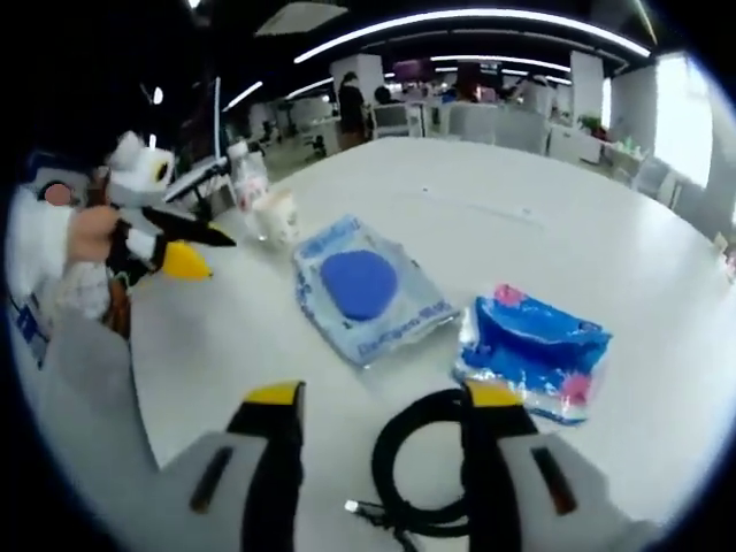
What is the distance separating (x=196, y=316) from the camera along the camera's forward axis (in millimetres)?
268

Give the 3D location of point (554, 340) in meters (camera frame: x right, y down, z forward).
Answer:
(0.136, 0.048, 0.145)

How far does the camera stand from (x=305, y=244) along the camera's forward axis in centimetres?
31.6

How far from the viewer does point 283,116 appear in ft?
13.94

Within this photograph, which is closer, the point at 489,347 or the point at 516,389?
the point at 516,389

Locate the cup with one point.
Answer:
(275, 214)

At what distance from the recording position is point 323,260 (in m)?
0.30

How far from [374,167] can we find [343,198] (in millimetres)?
218

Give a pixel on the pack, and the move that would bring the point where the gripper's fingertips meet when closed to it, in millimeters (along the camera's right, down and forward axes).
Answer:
(362, 288), offset (-28, -46, 121)

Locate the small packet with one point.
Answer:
[535, 351]

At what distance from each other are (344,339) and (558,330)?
19.4 cm

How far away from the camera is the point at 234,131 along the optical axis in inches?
156.68

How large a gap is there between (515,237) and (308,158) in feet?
15.68

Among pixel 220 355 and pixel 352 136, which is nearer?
pixel 220 355

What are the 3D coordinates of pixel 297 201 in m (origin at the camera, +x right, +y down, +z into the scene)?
(-0.185, -0.176, 0.505)

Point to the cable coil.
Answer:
(420, 477)

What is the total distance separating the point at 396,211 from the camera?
15.50 inches

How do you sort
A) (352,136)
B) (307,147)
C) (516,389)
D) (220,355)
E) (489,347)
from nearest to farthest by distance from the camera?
(516,389), (489,347), (220,355), (352,136), (307,147)

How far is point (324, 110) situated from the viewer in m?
4.36

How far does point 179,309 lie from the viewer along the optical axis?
0.28 metres

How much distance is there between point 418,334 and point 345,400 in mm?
79
